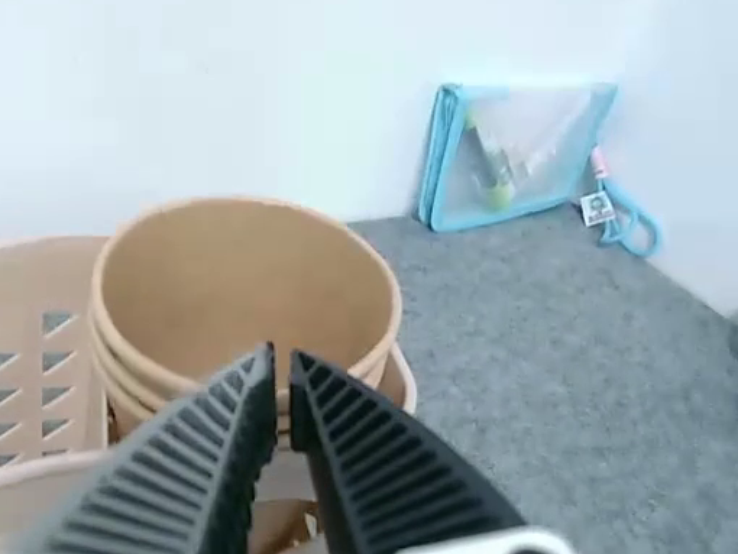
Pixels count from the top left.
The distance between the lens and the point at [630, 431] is 41 cm.
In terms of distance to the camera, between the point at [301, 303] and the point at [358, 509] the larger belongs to the point at [301, 303].
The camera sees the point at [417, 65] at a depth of 48 cm.
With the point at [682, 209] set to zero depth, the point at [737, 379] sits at -10 cm.
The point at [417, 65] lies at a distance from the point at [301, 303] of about 32 cm.
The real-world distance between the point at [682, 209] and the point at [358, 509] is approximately 58 cm.
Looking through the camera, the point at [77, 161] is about 39 cm away.
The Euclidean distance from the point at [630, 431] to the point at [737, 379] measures 14 cm.
